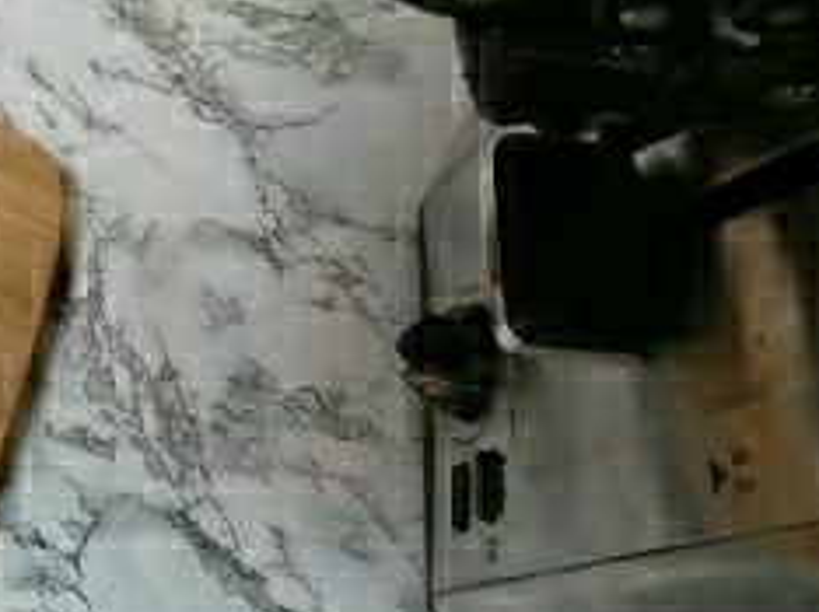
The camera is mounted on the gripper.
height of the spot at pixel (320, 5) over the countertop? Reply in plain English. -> The spot at pixel (320, 5) is 0.0 cm above the countertop.
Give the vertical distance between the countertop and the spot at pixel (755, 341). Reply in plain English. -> The spot at pixel (755, 341) is 15.0 cm above the countertop.
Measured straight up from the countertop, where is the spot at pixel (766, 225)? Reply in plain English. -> Measured up from the countertop, the spot at pixel (766, 225) is at 15.6 cm.
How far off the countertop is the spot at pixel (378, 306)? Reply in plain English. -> Measured up from the countertop, the spot at pixel (378, 306) is at 0.0 cm.
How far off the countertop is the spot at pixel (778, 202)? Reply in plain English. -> The spot at pixel (778, 202) is 15.8 cm above the countertop.
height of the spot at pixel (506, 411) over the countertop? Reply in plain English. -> The spot at pixel (506, 411) is 7.1 cm above the countertop.
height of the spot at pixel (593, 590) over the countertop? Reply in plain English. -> Relative to the countertop, the height of the spot at pixel (593, 590) is 9.8 cm.
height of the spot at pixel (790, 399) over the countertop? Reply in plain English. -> Measured up from the countertop, the spot at pixel (790, 399) is at 15.4 cm.
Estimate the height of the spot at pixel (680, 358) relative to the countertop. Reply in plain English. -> The spot at pixel (680, 358) is 13.4 cm above the countertop.
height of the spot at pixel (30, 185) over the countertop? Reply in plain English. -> The spot at pixel (30, 185) is 1.9 cm above the countertop.
